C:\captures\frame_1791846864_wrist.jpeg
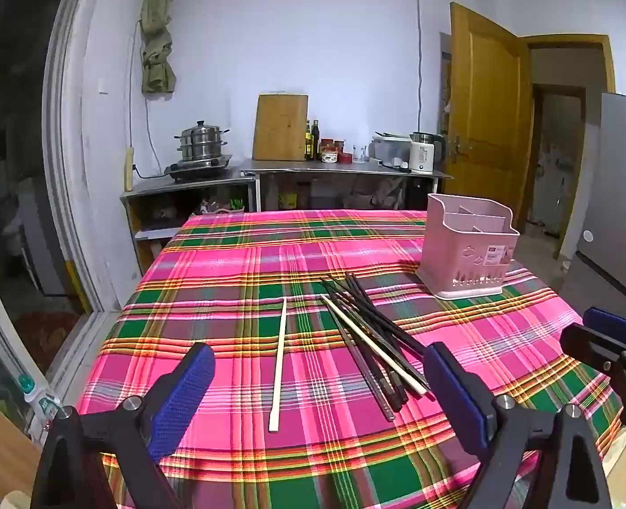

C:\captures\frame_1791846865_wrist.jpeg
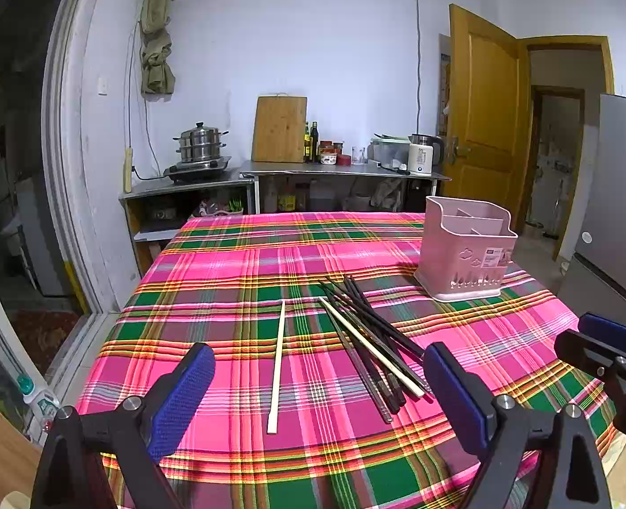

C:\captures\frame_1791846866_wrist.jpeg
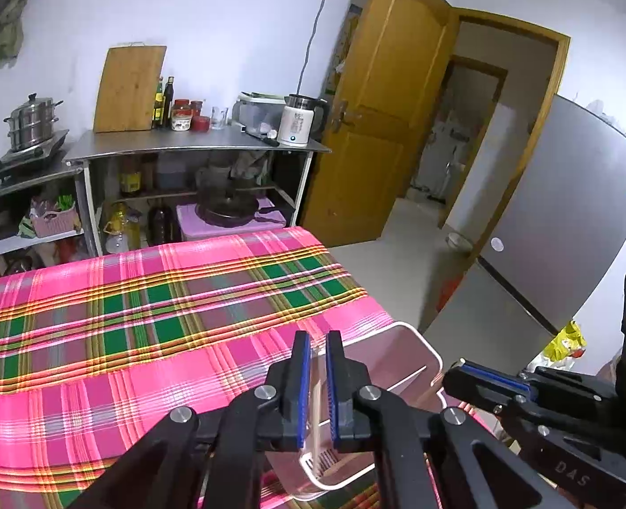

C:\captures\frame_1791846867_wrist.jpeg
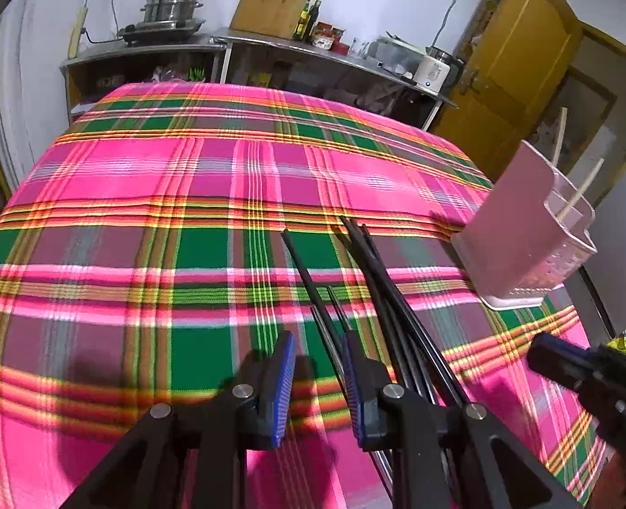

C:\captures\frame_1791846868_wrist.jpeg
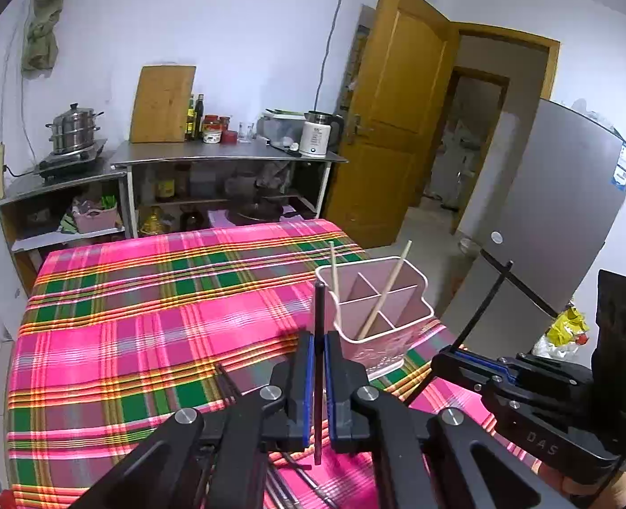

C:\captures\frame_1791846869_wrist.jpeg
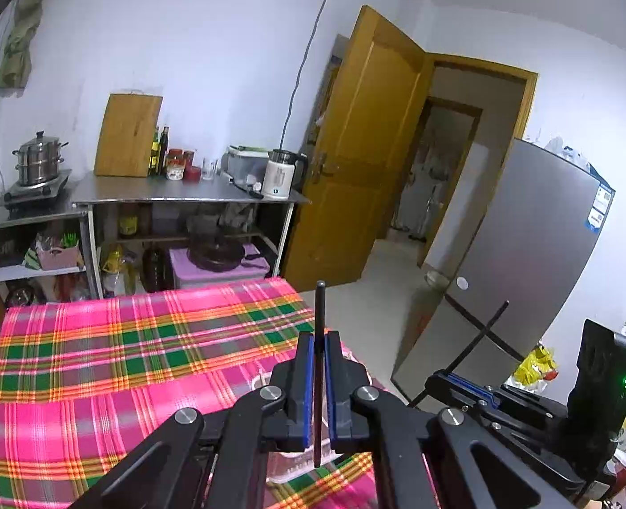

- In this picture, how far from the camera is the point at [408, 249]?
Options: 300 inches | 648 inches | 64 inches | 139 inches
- 139 inches
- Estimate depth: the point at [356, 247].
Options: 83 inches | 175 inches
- 83 inches
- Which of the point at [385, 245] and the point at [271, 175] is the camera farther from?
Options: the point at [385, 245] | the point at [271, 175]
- the point at [385, 245]
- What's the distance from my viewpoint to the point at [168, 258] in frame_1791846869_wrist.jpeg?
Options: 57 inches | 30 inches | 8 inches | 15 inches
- 57 inches
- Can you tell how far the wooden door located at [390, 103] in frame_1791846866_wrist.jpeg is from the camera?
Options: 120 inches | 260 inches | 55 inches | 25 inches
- 55 inches
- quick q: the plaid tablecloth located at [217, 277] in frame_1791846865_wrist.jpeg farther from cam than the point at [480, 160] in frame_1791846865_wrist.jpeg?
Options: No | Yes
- No
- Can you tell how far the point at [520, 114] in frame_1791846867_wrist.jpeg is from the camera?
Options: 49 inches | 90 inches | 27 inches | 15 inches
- 49 inches
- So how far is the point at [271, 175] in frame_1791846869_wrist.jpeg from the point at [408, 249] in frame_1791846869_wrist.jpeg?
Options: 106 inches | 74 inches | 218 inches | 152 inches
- 106 inches
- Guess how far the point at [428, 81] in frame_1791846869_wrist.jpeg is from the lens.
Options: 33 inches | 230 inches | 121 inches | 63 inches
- 63 inches
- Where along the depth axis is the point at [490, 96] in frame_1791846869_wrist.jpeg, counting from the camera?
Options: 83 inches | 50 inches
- 83 inches
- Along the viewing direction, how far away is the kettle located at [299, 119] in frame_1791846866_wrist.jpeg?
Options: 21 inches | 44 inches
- 44 inches
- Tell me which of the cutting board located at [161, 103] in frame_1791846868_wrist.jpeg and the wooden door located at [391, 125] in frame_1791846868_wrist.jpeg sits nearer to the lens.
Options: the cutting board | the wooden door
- the cutting board
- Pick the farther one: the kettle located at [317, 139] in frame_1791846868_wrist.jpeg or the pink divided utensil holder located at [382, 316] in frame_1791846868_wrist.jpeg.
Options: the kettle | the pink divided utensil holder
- the kettle
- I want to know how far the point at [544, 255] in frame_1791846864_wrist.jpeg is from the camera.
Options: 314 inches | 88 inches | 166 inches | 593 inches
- 88 inches
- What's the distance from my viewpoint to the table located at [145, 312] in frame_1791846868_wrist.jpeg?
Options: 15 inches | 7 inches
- 15 inches
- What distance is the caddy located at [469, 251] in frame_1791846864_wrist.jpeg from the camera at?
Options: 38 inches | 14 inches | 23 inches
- 14 inches
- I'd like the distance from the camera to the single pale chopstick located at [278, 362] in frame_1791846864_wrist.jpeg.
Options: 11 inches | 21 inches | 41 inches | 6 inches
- 11 inches
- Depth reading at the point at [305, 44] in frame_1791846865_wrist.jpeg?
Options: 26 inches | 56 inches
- 56 inches
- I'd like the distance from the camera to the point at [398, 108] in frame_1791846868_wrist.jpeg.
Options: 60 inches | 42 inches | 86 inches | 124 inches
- 60 inches
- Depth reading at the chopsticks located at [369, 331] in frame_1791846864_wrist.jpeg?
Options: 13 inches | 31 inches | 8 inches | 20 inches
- 13 inches
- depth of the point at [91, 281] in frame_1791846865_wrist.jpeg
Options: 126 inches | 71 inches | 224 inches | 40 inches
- 40 inches
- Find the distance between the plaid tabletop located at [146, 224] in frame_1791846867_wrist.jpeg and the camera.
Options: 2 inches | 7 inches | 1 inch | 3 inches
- 7 inches
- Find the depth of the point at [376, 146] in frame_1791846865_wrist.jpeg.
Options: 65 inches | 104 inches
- 65 inches
